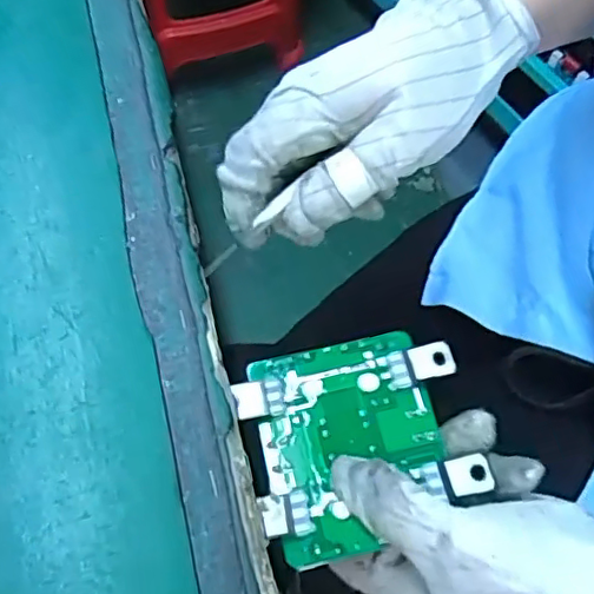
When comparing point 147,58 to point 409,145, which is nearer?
point 409,145

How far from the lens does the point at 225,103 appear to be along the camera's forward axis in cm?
125.4

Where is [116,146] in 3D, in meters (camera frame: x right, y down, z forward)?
(-0.085, -0.070, 0.310)

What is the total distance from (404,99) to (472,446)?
13.8cm

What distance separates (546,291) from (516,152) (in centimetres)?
11.8

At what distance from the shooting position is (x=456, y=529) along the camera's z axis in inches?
9.82

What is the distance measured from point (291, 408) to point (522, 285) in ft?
0.620

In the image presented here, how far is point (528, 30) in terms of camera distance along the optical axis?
0.863 feet

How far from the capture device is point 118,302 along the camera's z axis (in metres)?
0.277

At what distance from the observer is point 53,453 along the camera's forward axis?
251 mm

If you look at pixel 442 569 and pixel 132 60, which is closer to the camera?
pixel 442 569

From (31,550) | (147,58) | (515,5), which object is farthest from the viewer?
(147,58)

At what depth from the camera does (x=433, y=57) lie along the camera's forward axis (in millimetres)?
258

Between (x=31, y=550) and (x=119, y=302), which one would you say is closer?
(x=31, y=550)

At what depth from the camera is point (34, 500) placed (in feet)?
0.799

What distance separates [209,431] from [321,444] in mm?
51

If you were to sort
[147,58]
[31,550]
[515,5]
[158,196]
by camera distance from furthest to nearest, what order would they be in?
1. [147,58]
2. [158,196]
3. [515,5]
4. [31,550]

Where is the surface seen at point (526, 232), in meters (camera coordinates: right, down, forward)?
(0.141, -0.041, 0.430)

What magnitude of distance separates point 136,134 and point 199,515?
175mm

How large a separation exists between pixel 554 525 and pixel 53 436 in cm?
18.8

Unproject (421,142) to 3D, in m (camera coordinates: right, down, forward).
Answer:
(0.046, -0.058, 0.254)

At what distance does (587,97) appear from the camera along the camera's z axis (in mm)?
458

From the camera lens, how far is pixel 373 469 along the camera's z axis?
0.272 m
